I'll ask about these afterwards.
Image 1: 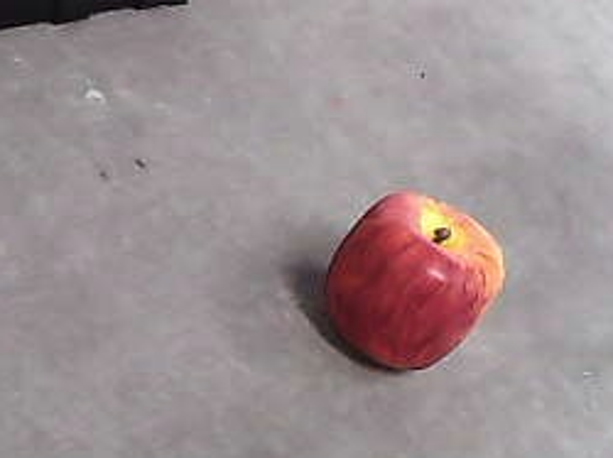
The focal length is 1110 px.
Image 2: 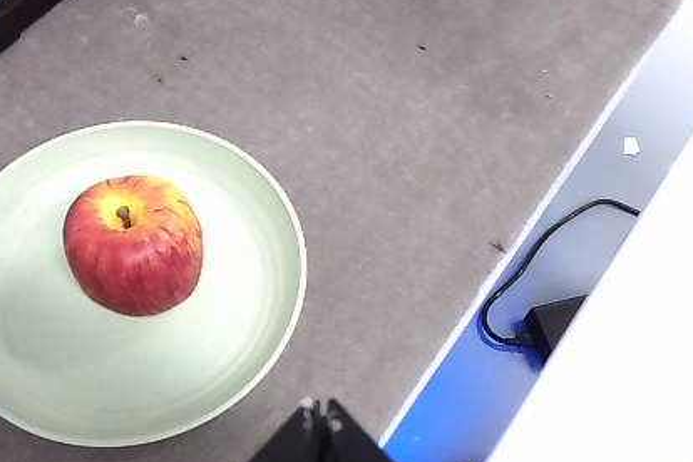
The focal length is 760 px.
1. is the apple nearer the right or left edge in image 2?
Left
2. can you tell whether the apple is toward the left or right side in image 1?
Right
